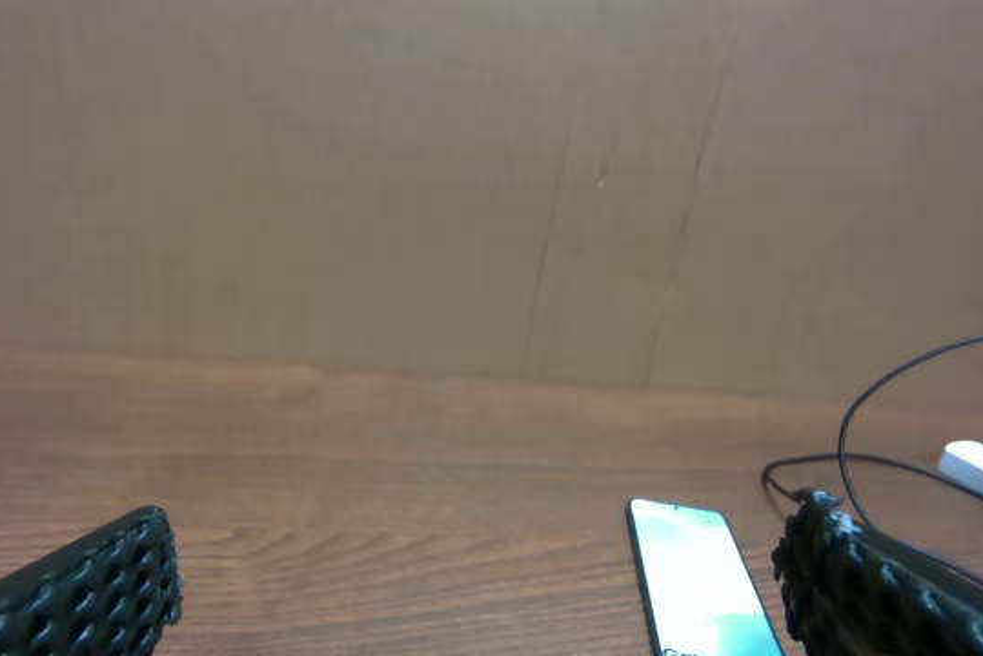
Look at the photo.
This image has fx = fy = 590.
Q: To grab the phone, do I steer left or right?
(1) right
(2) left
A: (1) right
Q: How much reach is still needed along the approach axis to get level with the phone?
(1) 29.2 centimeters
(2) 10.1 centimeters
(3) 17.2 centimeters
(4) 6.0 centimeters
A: (3) 17.2 centimeters
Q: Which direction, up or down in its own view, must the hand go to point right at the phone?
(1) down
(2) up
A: (1) down
